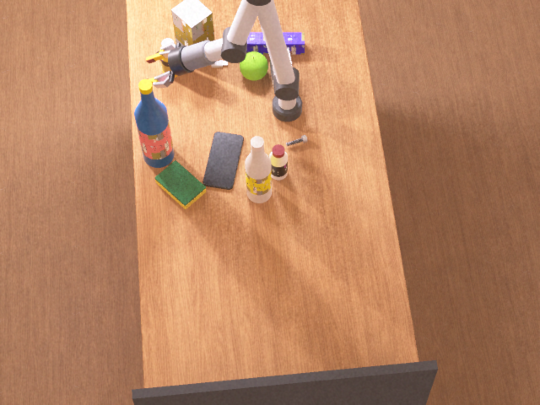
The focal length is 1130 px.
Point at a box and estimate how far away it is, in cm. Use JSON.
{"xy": [192, 23], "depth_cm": 274.2}
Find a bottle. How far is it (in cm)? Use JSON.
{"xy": [258, 172], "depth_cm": 257.7}
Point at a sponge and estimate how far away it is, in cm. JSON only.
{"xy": [180, 184], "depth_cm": 270.1}
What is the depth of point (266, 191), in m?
2.660
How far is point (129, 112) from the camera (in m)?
3.828
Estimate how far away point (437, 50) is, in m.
3.936
